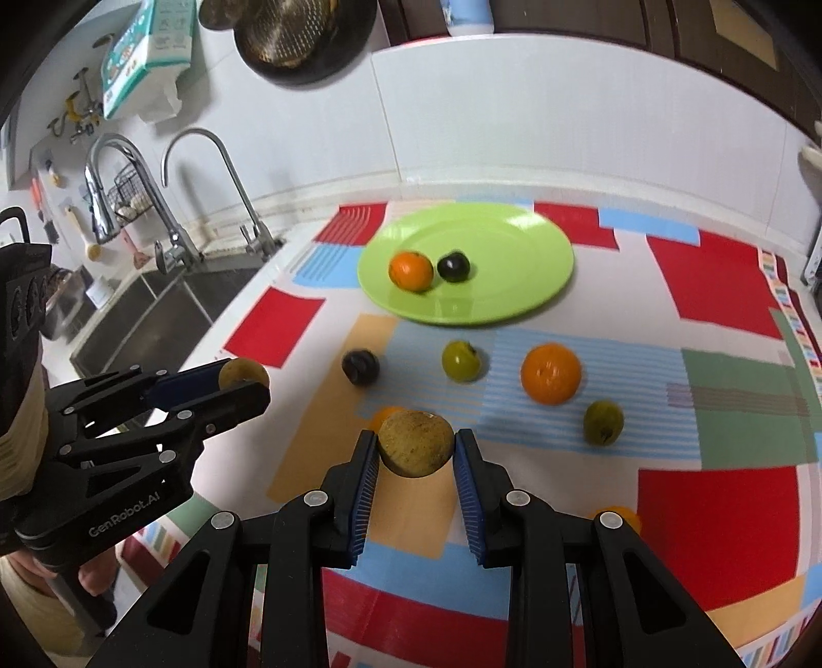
Sliding the camera sideways to centre the orange seen at (552, 369), which way should it move, right or left?
right
Someone behind the camera is looking at the orange seen at (552, 369). Which way should they turn their head to see the dark fruit seen at (360, 365), right or left?
left
If the orange seen at (552, 369) were moved to exactly where the yellow fruit seen at (415, 439) is, would it look smaller in the photo?
no
